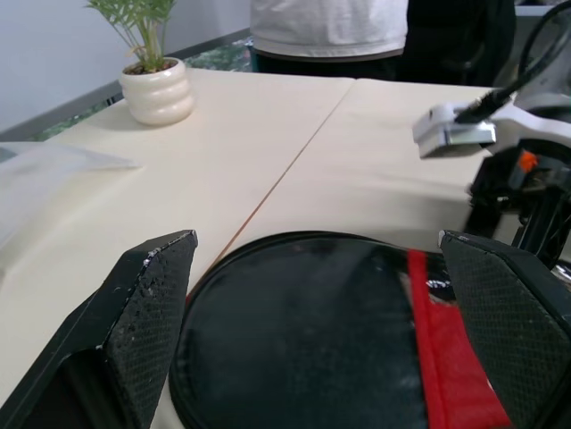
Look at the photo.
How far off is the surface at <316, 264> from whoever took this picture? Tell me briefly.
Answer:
Looks like 27.1 cm.
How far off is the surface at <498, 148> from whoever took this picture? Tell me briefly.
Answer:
Looks like 22.3 cm.
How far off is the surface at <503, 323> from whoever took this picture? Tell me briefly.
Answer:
Looks like 7.2 cm.
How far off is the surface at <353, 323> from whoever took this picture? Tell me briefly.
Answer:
Looks like 22.8 cm.
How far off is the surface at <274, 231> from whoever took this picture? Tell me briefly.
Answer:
Looks like 31.6 cm.
